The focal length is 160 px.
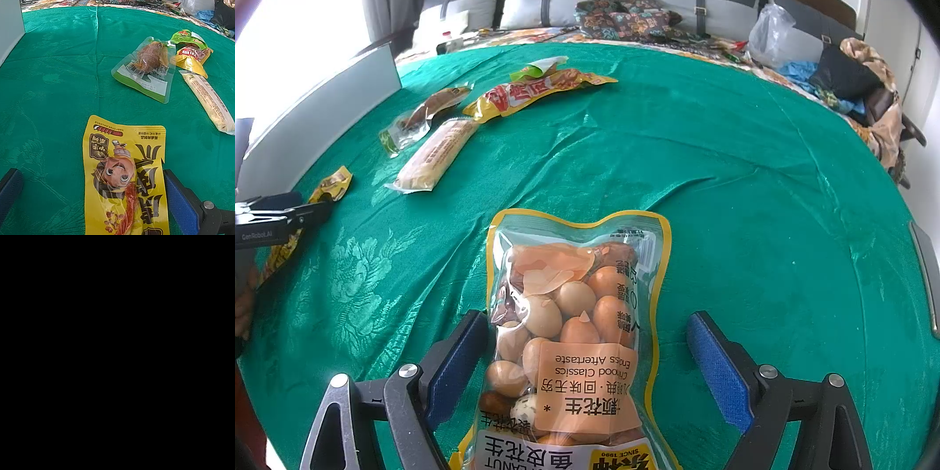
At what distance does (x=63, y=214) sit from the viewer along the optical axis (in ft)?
0.294

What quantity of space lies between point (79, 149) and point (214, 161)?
0.422ft

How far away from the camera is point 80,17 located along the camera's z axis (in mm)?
326

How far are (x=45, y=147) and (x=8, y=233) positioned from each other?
3.01 inches

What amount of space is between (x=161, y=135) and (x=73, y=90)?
0.325 ft

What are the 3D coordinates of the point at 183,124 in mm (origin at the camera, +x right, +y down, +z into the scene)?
(68, 7, 155)

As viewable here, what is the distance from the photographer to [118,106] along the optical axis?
6.15 inches

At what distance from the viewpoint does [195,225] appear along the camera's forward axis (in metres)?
0.060

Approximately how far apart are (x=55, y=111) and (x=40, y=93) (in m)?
0.033

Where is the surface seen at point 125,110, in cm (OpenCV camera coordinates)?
(0.8, -0.7, 15.4)

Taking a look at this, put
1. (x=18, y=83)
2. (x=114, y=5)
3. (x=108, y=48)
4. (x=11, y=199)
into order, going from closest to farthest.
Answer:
(x=11, y=199), (x=18, y=83), (x=108, y=48), (x=114, y=5)

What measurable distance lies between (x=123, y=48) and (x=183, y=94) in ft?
0.382

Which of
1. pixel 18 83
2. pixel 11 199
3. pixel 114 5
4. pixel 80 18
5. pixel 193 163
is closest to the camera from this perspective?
pixel 11 199

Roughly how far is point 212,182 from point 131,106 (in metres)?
0.109

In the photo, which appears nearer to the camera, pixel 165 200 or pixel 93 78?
pixel 165 200

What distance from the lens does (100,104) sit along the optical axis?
0.155m

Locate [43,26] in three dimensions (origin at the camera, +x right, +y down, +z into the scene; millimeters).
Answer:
(-151, -202, 280)

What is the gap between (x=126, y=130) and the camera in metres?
0.137

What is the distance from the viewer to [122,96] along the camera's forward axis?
0.166 meters

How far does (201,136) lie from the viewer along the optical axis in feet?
0.490

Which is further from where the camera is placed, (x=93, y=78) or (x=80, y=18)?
(x=80, y=18)

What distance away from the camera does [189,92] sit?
0.190 meters

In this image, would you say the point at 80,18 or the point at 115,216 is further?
the point at 80,18
